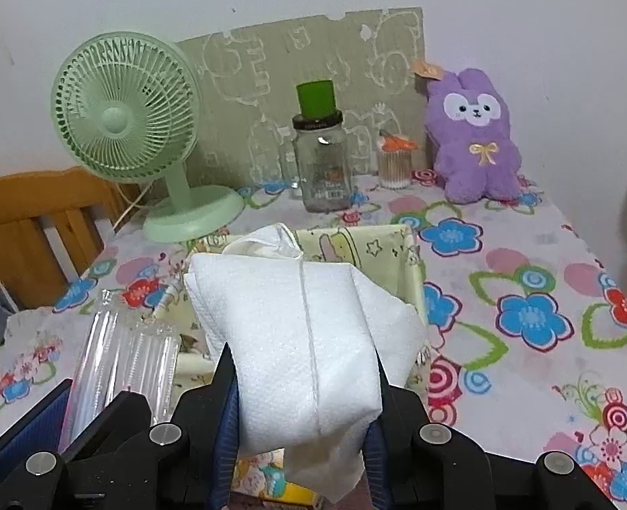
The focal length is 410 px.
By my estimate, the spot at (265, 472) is 244 mm from the camera.
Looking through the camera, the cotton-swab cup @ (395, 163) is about 613 mm away.
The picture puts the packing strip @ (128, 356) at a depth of 124 mm.
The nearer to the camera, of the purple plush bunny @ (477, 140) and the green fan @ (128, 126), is the green fan.
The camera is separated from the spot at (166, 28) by 588 mm.
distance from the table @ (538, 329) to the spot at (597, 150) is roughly 524 mm
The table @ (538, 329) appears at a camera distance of 341 mm.
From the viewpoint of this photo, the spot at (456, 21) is 558 mm away.
